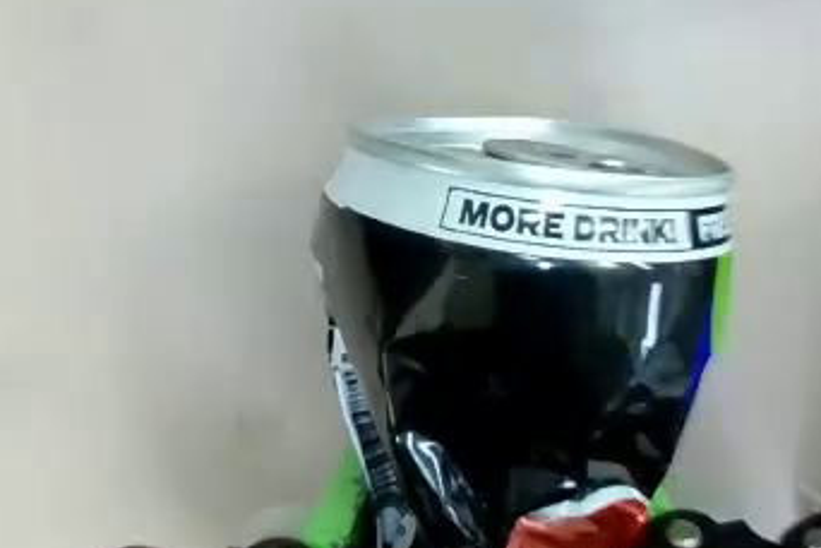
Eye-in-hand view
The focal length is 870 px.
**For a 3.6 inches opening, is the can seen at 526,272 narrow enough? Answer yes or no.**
Yes

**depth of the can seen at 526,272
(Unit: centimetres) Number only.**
10.4

